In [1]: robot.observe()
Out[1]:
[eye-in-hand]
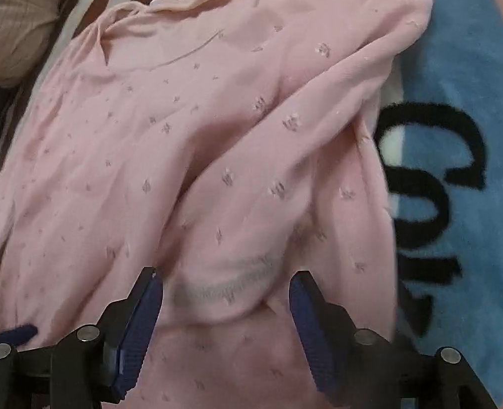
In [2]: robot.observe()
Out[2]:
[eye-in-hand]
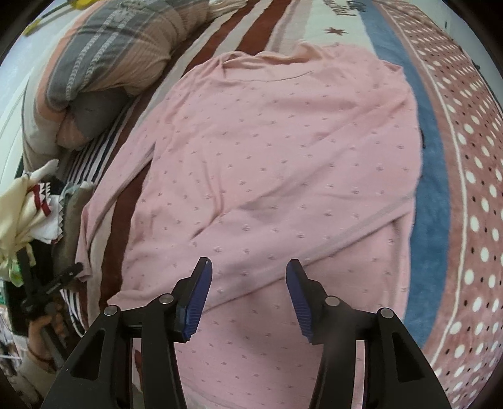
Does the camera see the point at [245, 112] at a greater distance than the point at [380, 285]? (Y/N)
Y
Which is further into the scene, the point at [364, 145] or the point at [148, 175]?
Looks like the point at [148, 175].
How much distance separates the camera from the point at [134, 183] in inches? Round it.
Close to 12 inches.
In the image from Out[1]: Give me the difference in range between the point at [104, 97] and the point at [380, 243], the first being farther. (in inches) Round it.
Around 5 inches deeper.
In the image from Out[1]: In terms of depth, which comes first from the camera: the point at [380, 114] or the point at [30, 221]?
the point at [380, 114]
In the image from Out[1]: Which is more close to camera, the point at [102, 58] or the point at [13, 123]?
That would be the point at [102, 58].
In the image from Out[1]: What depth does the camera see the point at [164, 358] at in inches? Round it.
Somewhere near 6 inches.
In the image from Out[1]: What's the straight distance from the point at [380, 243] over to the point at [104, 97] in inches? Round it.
Just about 10 inches.
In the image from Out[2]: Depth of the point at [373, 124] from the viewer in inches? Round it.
That's 6 inches.
